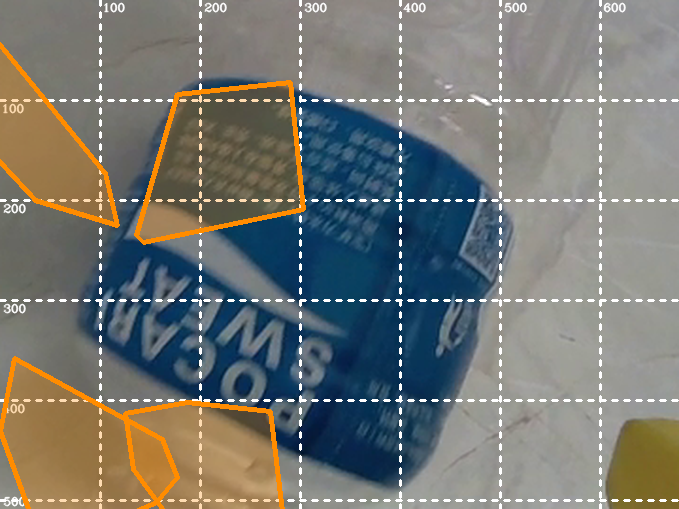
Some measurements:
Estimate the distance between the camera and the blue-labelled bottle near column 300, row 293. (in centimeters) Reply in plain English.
It's about 9.9cm away.
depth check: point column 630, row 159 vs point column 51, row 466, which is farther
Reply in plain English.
Point column 630, row 159 is farther.
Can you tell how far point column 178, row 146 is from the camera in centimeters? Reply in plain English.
Depth: 11.0cm.
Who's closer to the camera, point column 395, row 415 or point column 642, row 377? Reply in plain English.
That would be point column 395, row 415.
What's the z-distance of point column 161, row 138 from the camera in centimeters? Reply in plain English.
Close to 11.8cm.
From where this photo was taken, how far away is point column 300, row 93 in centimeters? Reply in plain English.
Roughly 10.7cm.
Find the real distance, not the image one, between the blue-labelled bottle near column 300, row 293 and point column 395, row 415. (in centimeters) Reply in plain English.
The distance is about 2.2cm.
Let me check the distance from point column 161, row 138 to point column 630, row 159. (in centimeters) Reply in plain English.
13.9cm
